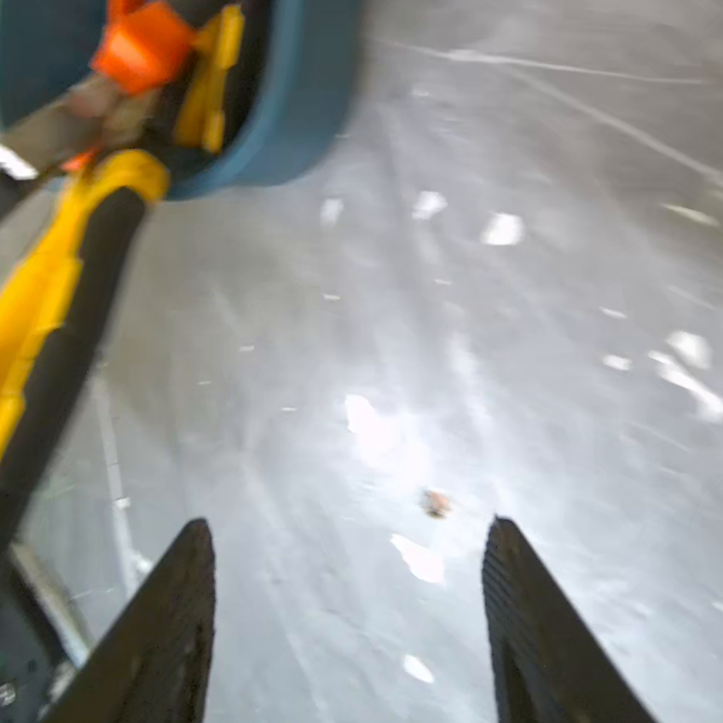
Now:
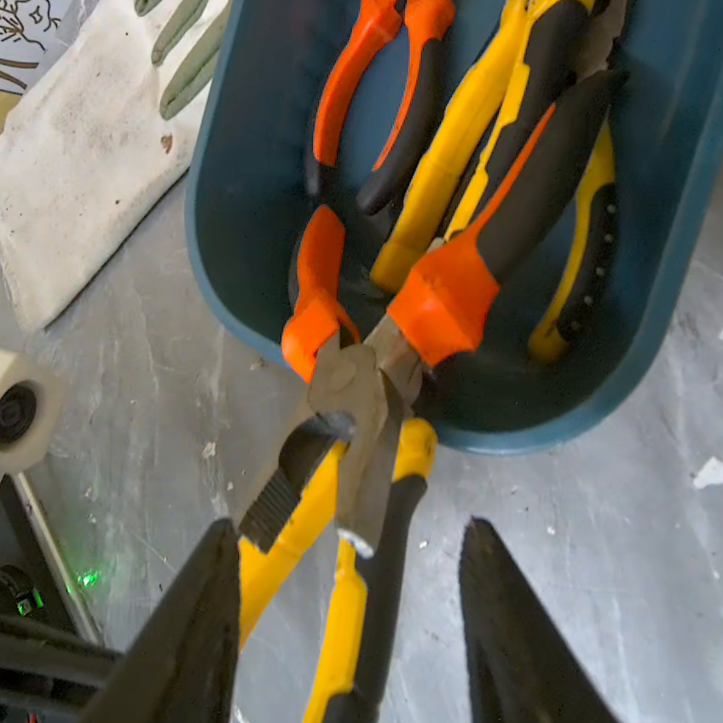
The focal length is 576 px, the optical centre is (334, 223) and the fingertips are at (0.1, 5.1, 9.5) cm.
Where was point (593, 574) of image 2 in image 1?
[361, 318]
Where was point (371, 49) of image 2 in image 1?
out of view
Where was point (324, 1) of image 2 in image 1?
out of view
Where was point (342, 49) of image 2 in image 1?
out of view
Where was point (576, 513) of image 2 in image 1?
[344, 275]
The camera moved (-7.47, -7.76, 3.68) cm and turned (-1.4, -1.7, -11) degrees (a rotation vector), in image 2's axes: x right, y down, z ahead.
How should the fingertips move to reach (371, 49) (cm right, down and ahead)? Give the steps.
Same point in image 1: out of view, so can't triangulate
Depth ≈ 24.7 cm
Right of the camera ≈ 1.6 cm
Down from the camera ≈ -6.9 cm
From the fingertips = (right, down, depth) - fingertips = (1.6, -6.9, 24.7) - (0.1, 5.1, 9.5) = (1.5, -12.0, 15.2) cm
If I closed now, would that point be between the fingertips? no
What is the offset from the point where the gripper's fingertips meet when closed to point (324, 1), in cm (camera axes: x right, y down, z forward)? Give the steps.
Same point in image 1: out of view, so can't triangulate
Depth ≈ 24.3 cm
Right of the camera ≈ -0.5 cm
Down from the camera ≈ -8.8 cm
From the fingertips = (right, down, depth) - fingertips = (-0.5, -8.8, 24.3) - (0.1, 5.1, 9.5) = (-0.6, -13.9, 14.8) cm
If I closed now, would that point be between the fingertips? no
